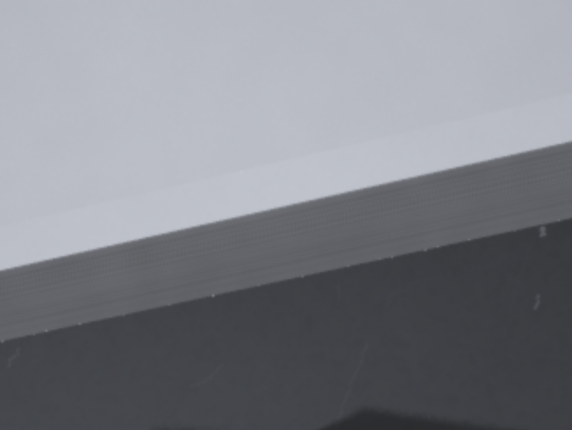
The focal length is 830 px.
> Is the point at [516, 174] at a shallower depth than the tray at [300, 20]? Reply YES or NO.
YES
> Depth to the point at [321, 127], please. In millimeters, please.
162 mm
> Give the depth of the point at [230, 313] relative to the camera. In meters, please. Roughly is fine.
0.16 m
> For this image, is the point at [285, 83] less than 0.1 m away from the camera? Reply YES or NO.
NO
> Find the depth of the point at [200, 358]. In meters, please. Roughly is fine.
0.16 m
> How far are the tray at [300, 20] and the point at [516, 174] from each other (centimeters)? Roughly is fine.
7 cm
